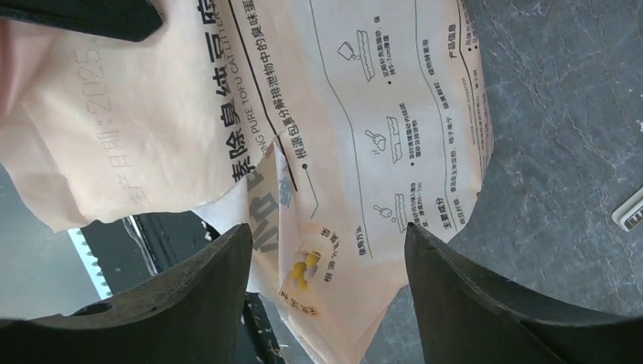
[request] How far does the camera sit from the spot at x=17, y=256, in m? Tell me briefly.
[reply] Approximately 0.375 meters.
[request] Quick one: depth of the spot at x=99, y=213, in m? Tell me briefly.
[reply] 0.168 meters or so.
[request] What's the 3D distance the spot at x=17, y=256 to the spot at x=237, y=210, in m? Tell me briefly.
[reply] About 0.328 meters, straight-line.
[request] Could you estimate how far the spot at x=191, y=14 is from the camera, in m? Answer in a sentence.
[reply] The camera is 0.146 meters from the spot at x=191, y=14.
